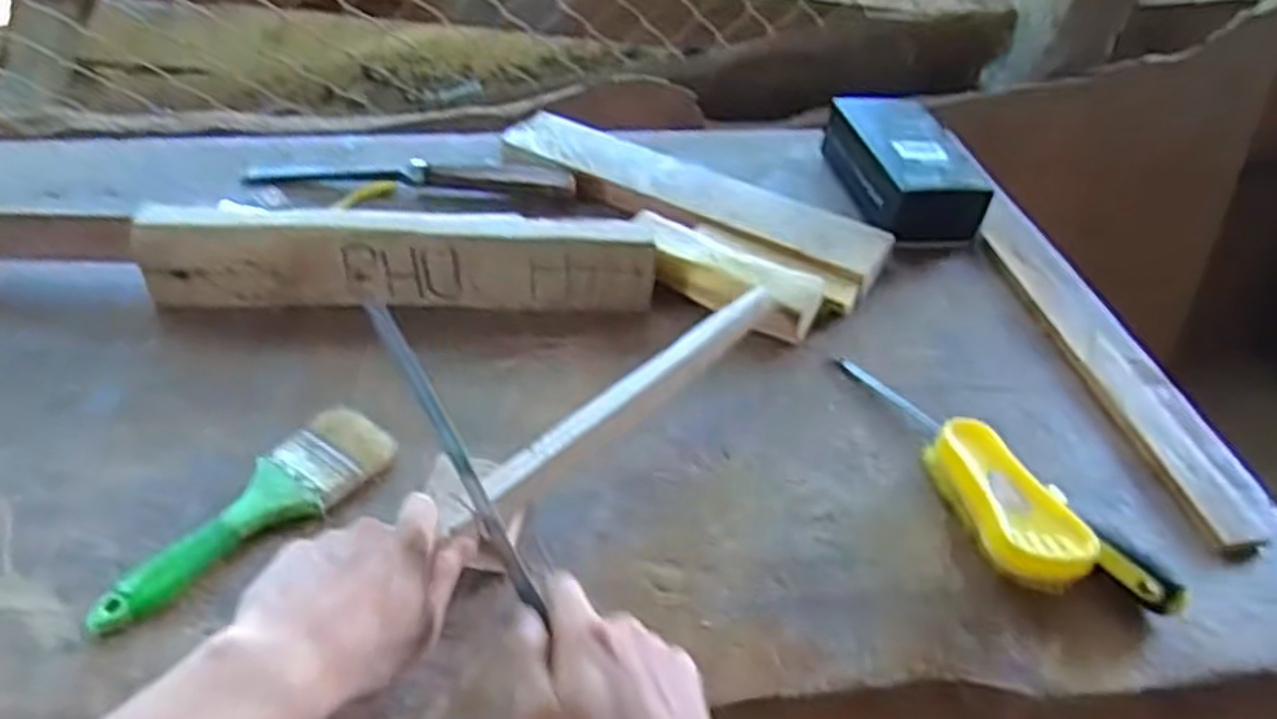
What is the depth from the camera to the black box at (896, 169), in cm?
88.7
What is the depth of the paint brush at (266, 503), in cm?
54.8
